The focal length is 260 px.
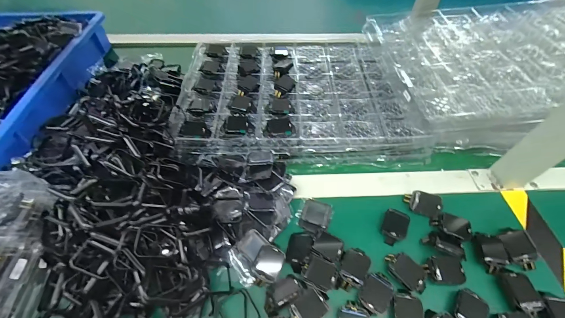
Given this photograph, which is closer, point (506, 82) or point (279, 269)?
point (279, 269)

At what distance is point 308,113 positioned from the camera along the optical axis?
462mm

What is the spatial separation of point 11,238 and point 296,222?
0.32 metres

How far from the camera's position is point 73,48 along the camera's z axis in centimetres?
50.2

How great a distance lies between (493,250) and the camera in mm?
333

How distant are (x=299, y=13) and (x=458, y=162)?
102.2cm

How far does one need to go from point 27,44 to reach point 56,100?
0.13 m

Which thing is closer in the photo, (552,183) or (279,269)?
(279,269)

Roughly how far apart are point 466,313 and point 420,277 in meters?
0.05

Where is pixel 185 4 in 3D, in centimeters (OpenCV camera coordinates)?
(-41.2, -66.2, 110.4)

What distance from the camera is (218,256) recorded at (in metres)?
0.33

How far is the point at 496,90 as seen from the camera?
396mm

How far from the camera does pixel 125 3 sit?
96.0cm

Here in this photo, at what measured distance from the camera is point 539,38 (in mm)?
471

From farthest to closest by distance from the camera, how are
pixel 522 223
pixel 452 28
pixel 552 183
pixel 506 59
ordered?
pixel 552 183 > pixel 452 28 > pixel 506 59 > pixel 522 223

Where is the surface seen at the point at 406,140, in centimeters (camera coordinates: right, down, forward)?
(20.3, -3.0, 41.8)

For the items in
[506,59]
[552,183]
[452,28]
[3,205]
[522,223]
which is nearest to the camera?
[3,205]

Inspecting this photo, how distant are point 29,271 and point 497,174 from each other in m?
0.65

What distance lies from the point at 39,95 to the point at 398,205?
23.52 inches

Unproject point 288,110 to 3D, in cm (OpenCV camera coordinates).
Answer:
(1.1, -8.4, 44.5)

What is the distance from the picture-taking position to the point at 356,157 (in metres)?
0.44

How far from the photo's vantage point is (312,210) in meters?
0.37

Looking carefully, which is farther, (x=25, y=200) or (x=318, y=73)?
(x=318, y=73)
